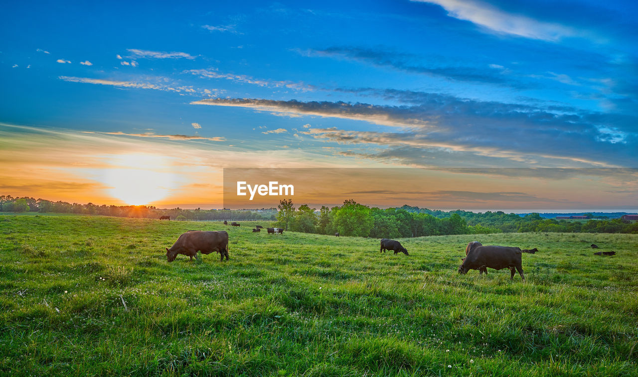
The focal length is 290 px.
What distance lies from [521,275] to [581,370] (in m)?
10.1

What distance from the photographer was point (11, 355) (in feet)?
14.9

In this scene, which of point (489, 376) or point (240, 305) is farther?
point (240, 305)

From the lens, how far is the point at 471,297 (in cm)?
870

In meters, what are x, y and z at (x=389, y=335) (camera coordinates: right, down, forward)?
(1.36, 2.85, 5.61)

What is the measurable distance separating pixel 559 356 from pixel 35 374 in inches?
333

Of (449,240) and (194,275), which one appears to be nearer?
(194,275)

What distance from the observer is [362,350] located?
4891 millimetres

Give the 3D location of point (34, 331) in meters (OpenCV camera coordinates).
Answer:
(-5.13, 2.59, 5.24)

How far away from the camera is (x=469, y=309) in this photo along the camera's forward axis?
23.3 feet

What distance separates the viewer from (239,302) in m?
7.11

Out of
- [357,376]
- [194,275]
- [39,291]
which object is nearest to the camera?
[357,376]

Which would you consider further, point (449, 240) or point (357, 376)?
point (449, 240)

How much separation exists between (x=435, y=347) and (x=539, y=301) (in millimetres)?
5381

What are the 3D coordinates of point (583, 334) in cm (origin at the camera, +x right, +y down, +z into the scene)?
(573, 317, 629)

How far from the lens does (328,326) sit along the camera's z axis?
5.97 metres

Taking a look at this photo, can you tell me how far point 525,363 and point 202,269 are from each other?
39.1 feet

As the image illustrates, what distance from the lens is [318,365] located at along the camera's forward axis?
4.27 meters

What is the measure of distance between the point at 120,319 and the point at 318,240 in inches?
1352

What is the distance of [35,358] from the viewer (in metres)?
4.34

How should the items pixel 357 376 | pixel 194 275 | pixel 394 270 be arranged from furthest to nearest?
pixel 394 270 > pixel 194 275 > pixel 357 376

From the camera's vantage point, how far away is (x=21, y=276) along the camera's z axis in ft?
30.9

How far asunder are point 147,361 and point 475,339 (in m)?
5.90
